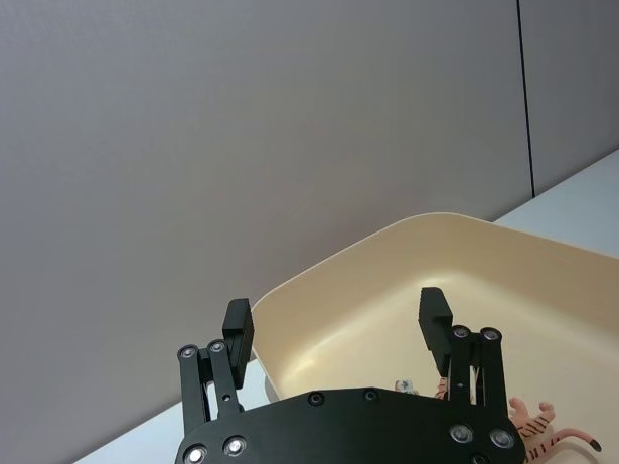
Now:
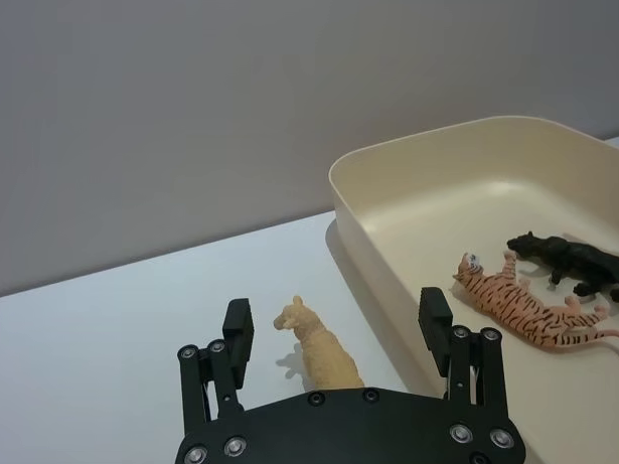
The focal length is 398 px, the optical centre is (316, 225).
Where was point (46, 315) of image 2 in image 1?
out of view
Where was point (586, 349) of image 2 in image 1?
[549, 458]
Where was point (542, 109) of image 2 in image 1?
[447, 194]
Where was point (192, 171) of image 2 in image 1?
[109, 354]
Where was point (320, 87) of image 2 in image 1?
[222, 237]
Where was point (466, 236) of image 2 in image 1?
[406, 345]
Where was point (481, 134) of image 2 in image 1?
[395, 235]
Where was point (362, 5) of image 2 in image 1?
[241, 157]
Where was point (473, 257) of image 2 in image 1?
[407, 379]
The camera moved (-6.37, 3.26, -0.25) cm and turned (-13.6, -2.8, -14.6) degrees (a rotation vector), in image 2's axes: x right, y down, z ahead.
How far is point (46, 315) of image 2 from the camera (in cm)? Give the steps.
Match in image 1: out of view, so can't triangulate
Depth by eye ≈ 35.3 cm
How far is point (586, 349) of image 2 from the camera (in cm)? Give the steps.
Match in image 1: (549, 458)
Lens distortion: small
Without the rotation = (549, 458) rotated by (13.6, 2.8, 14.6) degrees = (497, 396)
Parallax in x = 497 − 586 = -89 px
Pixels from centre = 497 − 316 = 181 px
Depth = (focal length × move right − pixels from centre × move ahead) ÷ parallax = (398 × (-6.37) − 181 × (-0.25)) ÷ (-89) = (-2535.26 − (-45.25)) ÷ (-89) = -2490.01 ÷ (-89) = 28.0 cm
